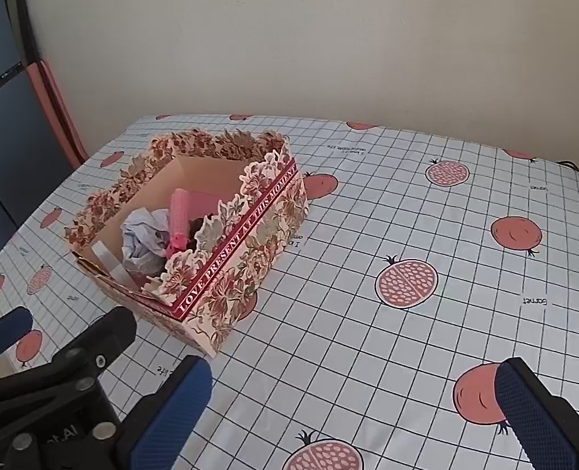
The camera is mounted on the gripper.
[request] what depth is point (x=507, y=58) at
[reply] 0.427 metres.
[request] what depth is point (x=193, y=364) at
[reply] 0.103 metres.
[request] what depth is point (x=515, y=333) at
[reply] 0.274 metres.
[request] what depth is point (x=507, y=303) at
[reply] 0.299 metres.
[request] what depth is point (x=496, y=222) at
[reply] 0.379 metres.
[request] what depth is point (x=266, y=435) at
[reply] 0.268 metres.
